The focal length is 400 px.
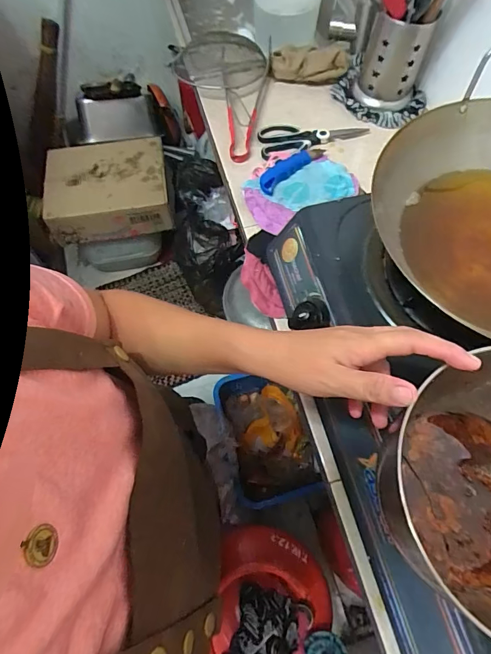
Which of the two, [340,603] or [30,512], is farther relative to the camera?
[340,603]

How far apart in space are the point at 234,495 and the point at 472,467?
0.768 metres

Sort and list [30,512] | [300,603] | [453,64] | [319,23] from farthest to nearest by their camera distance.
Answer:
[319,23], [300,603], [453,64], [30,512]

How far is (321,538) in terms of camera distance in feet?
3.800

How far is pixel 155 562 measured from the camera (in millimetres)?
281

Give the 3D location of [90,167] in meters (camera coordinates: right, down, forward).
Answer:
(-0.514, -0.528, 1.337)

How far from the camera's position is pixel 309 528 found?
48.48 inches

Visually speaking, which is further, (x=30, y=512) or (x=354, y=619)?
(x=354, y=619)

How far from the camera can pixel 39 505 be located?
208mm

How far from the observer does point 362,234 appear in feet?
1.634

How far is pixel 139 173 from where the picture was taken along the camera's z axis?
4.276ft

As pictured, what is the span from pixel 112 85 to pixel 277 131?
0.946 m

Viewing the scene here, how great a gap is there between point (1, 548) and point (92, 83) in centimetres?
158.7

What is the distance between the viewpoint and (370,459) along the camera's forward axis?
43.4 centimetres

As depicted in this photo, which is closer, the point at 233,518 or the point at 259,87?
the point at 259,87

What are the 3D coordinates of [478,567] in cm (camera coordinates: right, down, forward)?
(19.3, 19.9, 33.5)

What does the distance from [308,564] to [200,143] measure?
1470 millimetres

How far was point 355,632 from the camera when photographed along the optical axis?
112.0cm

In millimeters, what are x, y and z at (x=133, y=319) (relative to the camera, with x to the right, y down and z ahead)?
(-108, -7, 389)

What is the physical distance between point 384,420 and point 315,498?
1013 mm

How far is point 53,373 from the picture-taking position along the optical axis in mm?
248

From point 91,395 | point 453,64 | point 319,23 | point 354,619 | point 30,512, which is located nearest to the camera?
point 30,512

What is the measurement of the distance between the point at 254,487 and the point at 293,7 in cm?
117.7
